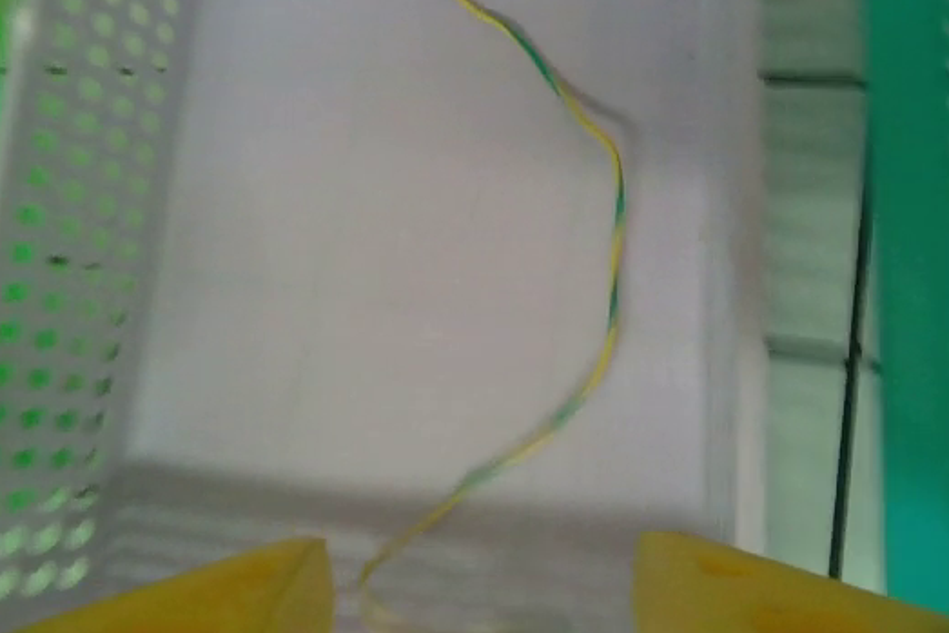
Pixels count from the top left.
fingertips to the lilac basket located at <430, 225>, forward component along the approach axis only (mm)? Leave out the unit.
204

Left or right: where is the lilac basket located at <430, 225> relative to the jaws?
left

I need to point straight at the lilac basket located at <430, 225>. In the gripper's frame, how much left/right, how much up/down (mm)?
left 17 and down 27

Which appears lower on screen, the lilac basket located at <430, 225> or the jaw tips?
the jaw tips

